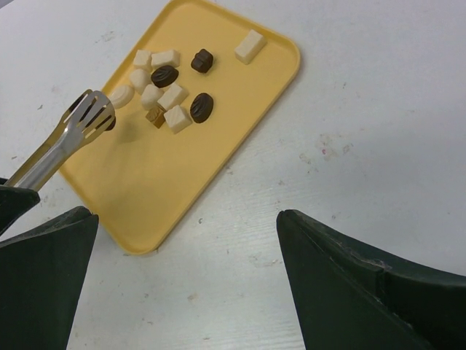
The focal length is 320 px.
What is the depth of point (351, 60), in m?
0.330
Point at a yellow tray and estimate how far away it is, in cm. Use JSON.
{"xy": [138, 175], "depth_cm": 40.1}
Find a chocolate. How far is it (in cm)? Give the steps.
Pixel: (164, 76)
Edge pixels: (153, 84), (174, 68)
Span in the image = sqrt((174 - 153)^2 + (84 - 68)^2) = 26 px
Actual span: about 3.3 cm
Depth = focal length * actual span / span in the image = 320 * 3.3 / 26 = 40.6 cm
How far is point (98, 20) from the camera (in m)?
0.511
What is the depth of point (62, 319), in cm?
11.4
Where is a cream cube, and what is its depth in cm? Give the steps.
Pixel: (252, 44)
Edge pixels: (238, 60), (260, 34)
Span in the image = sqrt((260 - 238)^2 + (60 - 34)^2) = 34 px
Actual span: about 3.7 cm
Depth = focal length * actual span / span in the image = 320 * 3.7 / 34 = 34.8 cm
